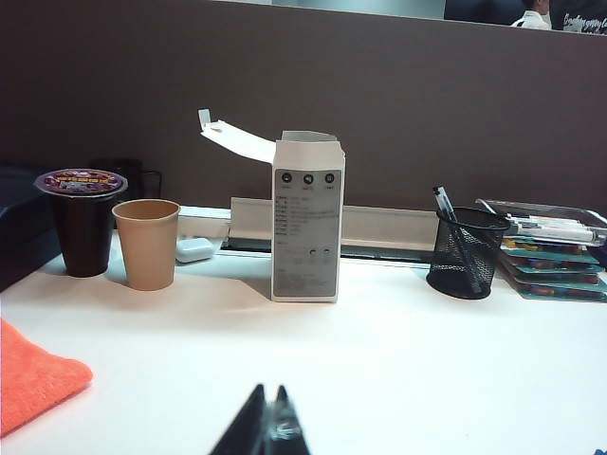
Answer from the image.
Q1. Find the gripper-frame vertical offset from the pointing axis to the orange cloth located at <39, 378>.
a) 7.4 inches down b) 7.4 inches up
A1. a)

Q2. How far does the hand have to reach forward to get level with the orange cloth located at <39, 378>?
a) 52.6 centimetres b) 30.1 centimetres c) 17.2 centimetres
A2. c)

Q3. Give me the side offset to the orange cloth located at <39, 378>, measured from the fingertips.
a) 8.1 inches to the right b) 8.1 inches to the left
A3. b)

